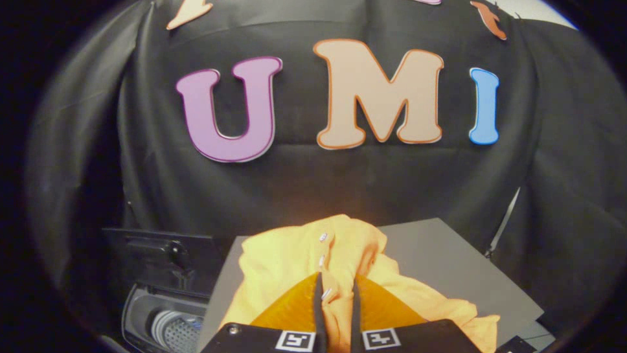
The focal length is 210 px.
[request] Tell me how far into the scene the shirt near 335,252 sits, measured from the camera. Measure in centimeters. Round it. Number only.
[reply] 15
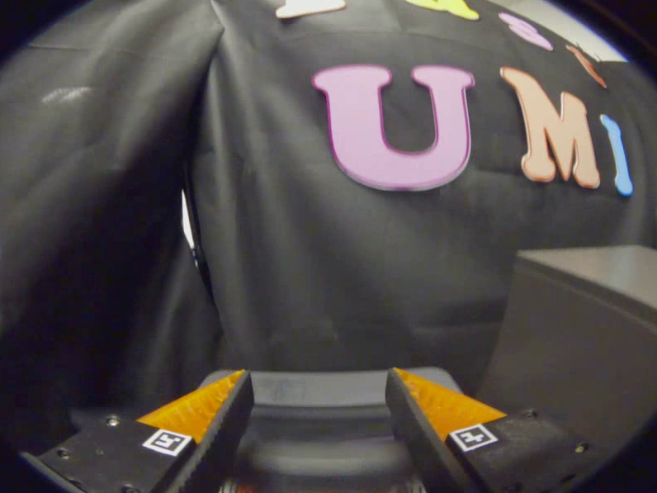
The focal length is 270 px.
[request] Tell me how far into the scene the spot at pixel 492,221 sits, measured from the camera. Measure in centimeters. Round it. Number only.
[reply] 47
